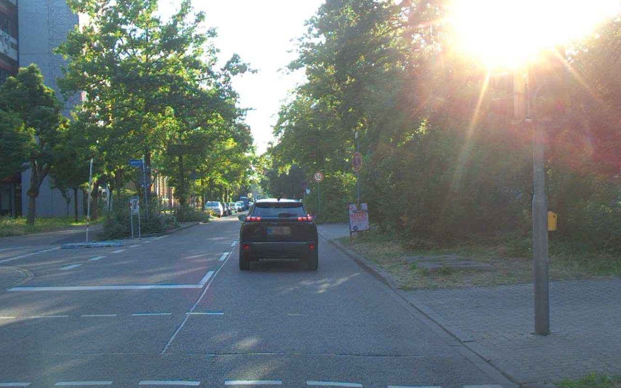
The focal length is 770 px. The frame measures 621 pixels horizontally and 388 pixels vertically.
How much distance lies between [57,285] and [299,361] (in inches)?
338

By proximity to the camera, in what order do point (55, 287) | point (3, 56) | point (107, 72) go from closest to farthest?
point (55, 287)
point (107, 72)
point (3, 56)

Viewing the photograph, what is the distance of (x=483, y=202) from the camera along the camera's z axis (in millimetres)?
24159

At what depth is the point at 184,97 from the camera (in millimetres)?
37632

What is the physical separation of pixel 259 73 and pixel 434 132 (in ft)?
64.4

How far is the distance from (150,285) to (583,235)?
9255 millimetres

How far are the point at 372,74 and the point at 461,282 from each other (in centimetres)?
1297

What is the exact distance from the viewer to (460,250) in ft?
60.0

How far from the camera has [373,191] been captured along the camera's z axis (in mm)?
26167

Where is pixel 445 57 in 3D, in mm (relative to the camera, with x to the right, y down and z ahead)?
(3663, -3534, 20965)

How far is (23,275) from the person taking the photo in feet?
55.8

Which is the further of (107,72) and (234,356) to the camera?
(107,72)

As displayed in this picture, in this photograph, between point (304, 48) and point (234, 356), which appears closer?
point (234, 356)

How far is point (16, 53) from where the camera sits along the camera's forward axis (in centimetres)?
6079

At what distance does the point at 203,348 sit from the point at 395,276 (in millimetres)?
7588

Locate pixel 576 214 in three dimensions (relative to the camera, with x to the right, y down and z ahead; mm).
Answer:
(5963, 432, 17345)

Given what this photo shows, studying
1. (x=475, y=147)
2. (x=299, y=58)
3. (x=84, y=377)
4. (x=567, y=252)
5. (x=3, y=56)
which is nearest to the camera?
(x=84, y=377)

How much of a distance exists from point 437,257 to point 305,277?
3184 millimetres

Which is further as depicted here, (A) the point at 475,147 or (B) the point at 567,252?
(A) the point at 475,147

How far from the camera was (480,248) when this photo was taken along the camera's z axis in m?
18.5

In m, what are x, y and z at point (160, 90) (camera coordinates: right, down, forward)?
(-7.53, -4.93, 38.37)

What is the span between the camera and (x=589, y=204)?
1654 cm

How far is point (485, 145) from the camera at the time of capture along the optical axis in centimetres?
1848
